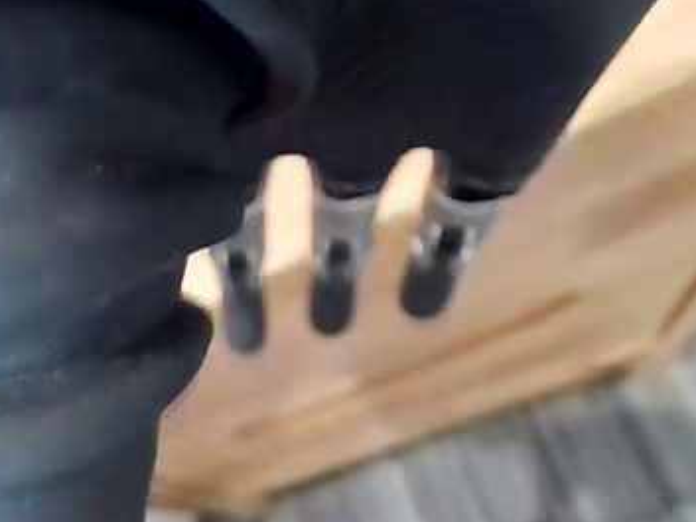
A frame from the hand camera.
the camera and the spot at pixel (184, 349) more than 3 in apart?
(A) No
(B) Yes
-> A
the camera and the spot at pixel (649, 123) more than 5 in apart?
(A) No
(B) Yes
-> B
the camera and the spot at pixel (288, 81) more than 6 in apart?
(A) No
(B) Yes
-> A
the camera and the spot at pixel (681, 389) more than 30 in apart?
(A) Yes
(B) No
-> B
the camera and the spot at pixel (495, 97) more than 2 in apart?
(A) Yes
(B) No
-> A
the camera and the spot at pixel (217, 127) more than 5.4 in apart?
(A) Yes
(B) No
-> B
